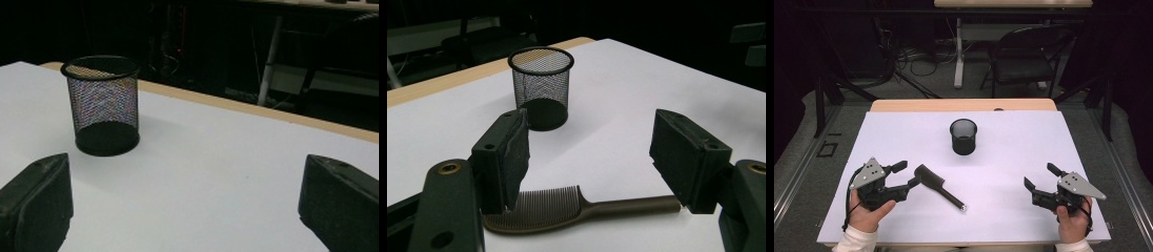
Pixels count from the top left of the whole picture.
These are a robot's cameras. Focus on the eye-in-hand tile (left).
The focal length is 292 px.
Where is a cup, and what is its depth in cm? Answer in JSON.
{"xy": [102, 105], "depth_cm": 31.4}
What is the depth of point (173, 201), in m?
0.28
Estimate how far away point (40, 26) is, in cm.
152.2
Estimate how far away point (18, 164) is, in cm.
33.4
